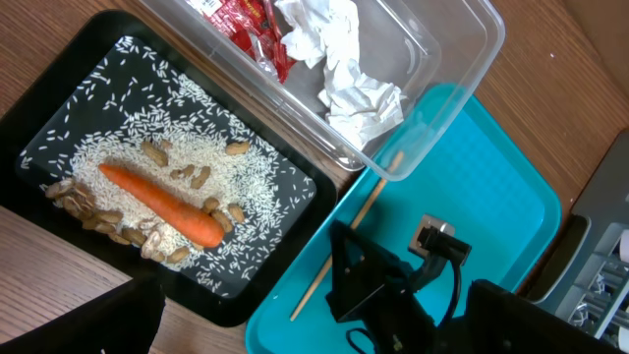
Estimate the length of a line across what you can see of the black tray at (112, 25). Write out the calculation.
Real size ≈ 28.6 cm
Opposite edges: (35, 83), (274, 281)
Size in pixels = √((274 - 35)² + (281 - 83)²) = 310 px
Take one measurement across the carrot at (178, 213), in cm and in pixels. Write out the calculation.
Real size ≈ 12.8 cm
Opposite edges: (105, 164), (220, 241)
Size in pixels = √((220 - 105)² + (241 - 164)²) = 138 px
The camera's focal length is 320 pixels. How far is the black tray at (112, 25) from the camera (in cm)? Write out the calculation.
Depth = focal length · real size / size in pixels = 320 · 28.6 / 310 = 29.5 cm
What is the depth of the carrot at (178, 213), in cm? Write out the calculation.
Depth = focal length · real size / size in pixels = 320 · 12.8 / 138 = 29.7 cm
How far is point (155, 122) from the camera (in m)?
0.310
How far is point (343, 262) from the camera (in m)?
0.336
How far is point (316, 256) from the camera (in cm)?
37.8
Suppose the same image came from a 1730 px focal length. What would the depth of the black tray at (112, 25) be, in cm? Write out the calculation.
Depth = focal length · real size / size in pixels = 1730 · 28.6 / 310 = 159.6 cm
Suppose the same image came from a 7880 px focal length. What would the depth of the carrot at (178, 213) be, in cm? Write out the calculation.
Depth = focal length · real size / size in pixels = 7880 · 12.8 / 138 = 730.9 cm
